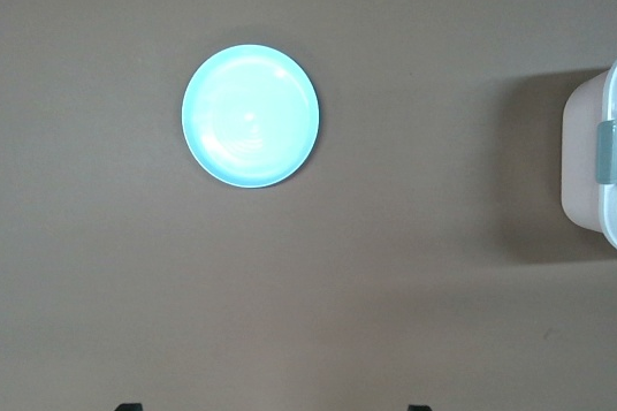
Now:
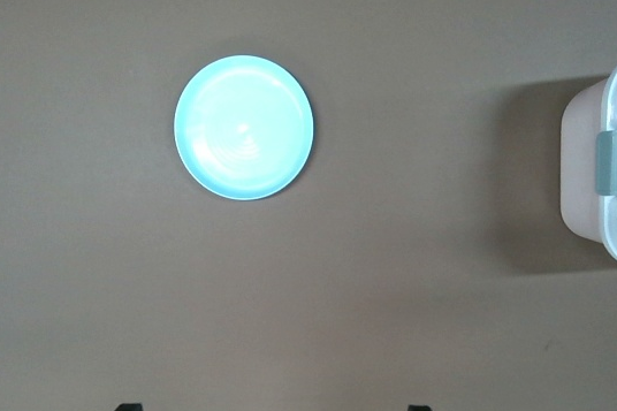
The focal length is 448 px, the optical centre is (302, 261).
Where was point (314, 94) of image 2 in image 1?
[320, 84]
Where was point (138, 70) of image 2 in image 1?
[147, 59]
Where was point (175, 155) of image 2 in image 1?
[182, 143]
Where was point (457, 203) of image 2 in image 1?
[459, 193]
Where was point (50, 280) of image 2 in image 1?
[57, 265]
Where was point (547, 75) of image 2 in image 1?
[549, 67]
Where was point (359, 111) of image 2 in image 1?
[364, 101]
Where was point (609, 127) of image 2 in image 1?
[610, 117]
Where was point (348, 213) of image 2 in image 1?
[352, 202]
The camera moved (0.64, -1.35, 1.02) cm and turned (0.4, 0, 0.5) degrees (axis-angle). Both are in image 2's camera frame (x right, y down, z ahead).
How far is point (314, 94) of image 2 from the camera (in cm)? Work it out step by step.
In image 1: (320, 84)
Lens distortion: small
With the camera's turn undone = (320, 84) rotated by (-0.4, 0, -0.5) degrees = (318, 87)
Shift in y = 87 - 94 = -7 px, too small to triangulate
Depth ~ 59.5 cm
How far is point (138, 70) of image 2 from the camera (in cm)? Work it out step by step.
In image 1: (147, 59)
Lens distortion: small
With the camera's turn undone = (147, 59) rotated by (-0.4, 0, -0.5) degrees = (146, 64)
Shift in x = 146 - 138 = 8 px, too small to triangulate
Depth ~ 59.8 cm
